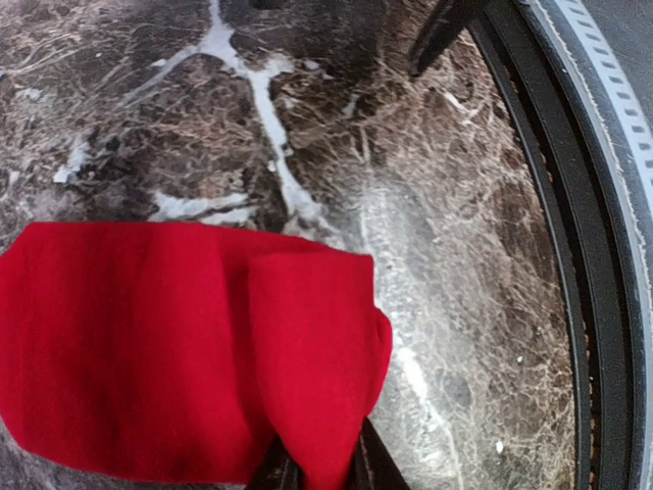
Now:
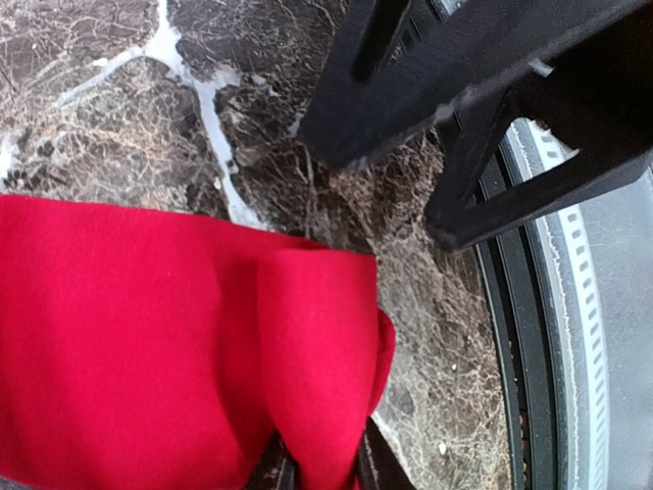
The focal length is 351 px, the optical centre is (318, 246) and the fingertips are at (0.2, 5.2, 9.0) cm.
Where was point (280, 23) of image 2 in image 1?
[331, 8]
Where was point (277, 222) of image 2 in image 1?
[331, 202]
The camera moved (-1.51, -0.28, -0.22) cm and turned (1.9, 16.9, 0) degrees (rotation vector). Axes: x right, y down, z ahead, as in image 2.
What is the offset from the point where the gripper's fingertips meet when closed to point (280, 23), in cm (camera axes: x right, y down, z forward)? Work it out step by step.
Match in image 1: (331, 8)
Lens distortion: too large to triangulate
Estimated depth ≈ 12.5 cm
Right of the camera ≈ -1.6 cm
Down from the camera ≈ -9.2 cm
From the fingertips = (right, down, depth) - fingertips = (-1.6, -9.2, 12.5) - (0.2, 5.2, 9.0) = (-1.8, -14.4, 3.5) cm
If I closed now, would that point be between the fingertips? no
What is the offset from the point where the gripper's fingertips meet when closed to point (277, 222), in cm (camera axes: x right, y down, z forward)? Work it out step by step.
Match in image 1: (331, 202)
Lens distortion: small
Without the rotation = (331, 202) rotated by (-1.9, -16.9, 0) degrees = (226, 213)
Shift in x = 226 - 277 = -51 px
Pixels from centre = 226 - 318 = -92 px
Depth = (focal length · move right - pixels from centre · move ahead) / shift = (351 · (-1.51) - (-92) · (-0.22)) / (-51) = (-530.01 - 20.24) / (-51) = -550.25 / (-51) = 10.8 cm
Right of the camera = (x - centre x) · depth / focal length = (277 - 318) · 10.8 / 351 = -1.3 cm
Down from the camera = (y - centre y) · depth / focal length = (222 - 246) · 10.8 / 351 = -0.7 cm
From the fingertips = (right, down, depth) - fingertips = (-1.3, -0.7, 10.8) - (0.2, 5.2, 9.0) = (-1.5, -5.9, 1.8) cm
If I closed now, would that point be between the fingertips? no
